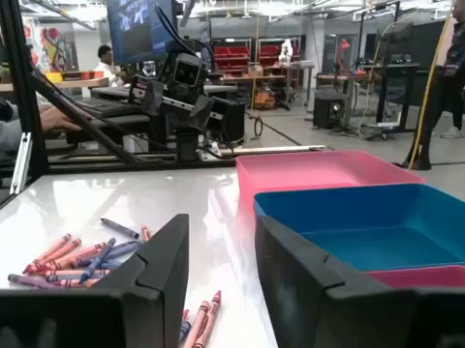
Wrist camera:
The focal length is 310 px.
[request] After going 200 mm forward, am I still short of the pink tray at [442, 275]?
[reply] No.
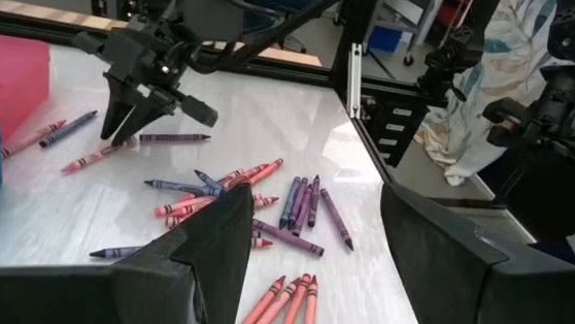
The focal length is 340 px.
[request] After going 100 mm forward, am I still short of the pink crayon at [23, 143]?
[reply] Yes.
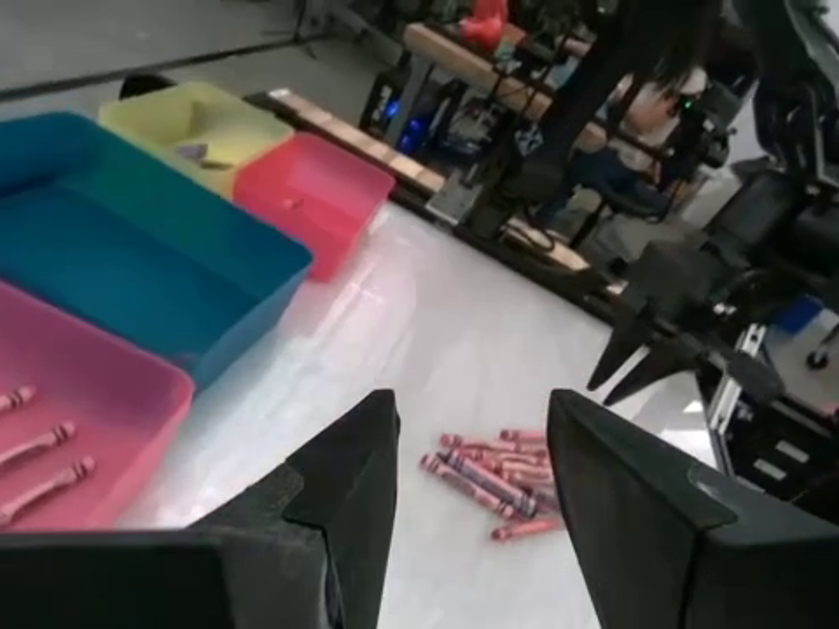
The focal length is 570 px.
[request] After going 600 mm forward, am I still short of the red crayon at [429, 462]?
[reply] No.
